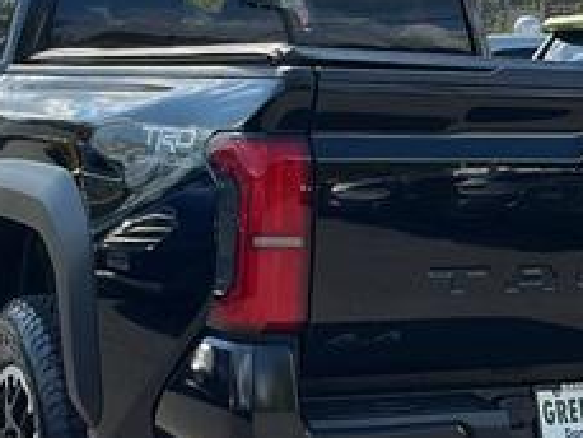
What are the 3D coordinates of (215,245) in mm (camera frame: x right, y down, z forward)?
(-162, 57, 3198)

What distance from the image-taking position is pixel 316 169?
10.3 ft

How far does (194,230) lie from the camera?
3.25 metres

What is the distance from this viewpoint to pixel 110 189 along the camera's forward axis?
3631 mm

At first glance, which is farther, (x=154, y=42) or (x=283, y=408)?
(x=154, y=42)

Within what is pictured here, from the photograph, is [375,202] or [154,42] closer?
[375,202]

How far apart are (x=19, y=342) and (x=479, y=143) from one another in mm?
1375

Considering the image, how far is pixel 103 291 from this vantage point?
3.57 metres

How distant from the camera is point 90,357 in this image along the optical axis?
3599 mm

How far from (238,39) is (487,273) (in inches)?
78.8

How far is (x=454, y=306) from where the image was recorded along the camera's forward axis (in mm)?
3339

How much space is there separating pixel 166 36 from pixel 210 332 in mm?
2009

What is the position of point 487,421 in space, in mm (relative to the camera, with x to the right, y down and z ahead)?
(430, 444, 3306)

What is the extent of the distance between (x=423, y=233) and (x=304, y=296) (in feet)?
1.03

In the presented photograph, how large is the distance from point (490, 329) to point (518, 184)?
0.33 meters

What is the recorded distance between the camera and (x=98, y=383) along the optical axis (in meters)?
3.58

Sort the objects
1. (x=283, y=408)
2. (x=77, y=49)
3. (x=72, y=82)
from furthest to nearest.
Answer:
(x=77, y=49) > (x=72, y=82) > (x=283, y=408)

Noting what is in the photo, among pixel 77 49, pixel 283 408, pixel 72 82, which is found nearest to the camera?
pixel 283 408

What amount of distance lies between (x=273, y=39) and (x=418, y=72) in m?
1.98

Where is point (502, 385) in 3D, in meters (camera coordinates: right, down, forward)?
(0.48, 0.38, 3.45)

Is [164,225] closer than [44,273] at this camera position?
Yes

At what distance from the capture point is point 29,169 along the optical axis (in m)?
4.06

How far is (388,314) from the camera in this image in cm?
327
